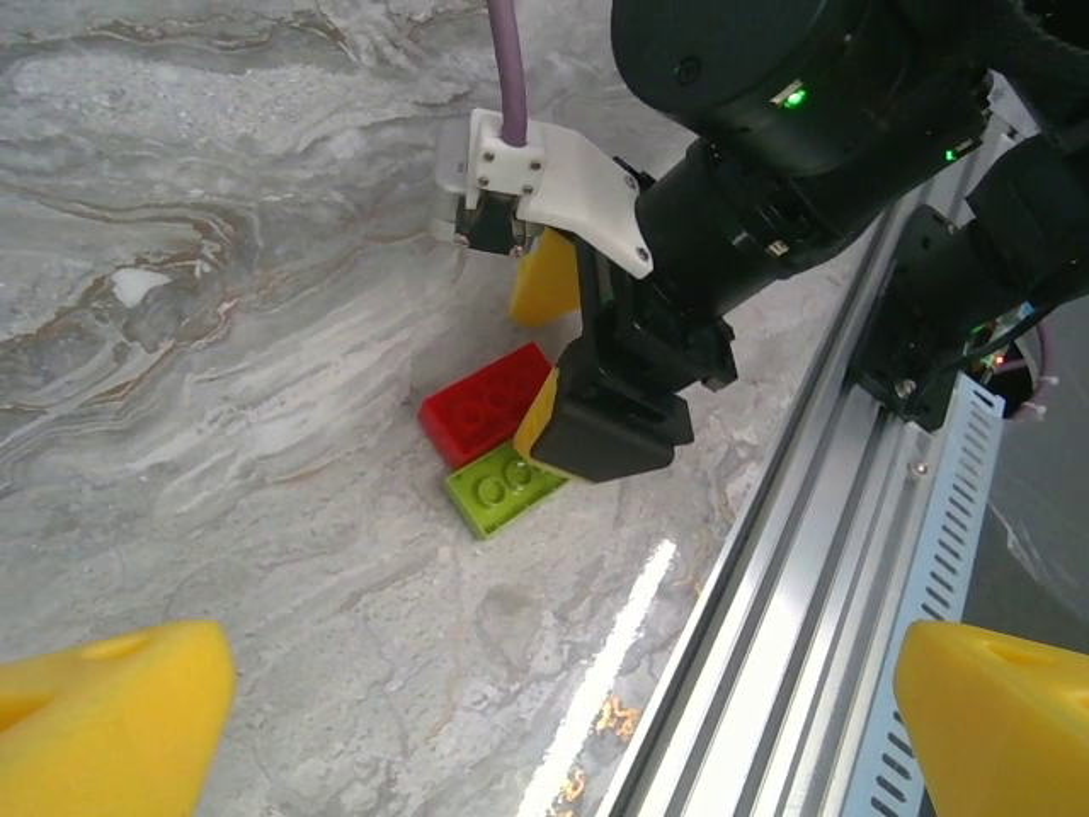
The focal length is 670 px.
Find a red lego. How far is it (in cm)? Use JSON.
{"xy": [473, 416], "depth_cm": 29.9}
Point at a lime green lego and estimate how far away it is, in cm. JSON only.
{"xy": [497, 485], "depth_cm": 29.9}
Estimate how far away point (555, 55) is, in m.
0.45
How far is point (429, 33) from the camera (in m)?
0.41
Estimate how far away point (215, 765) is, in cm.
23.1
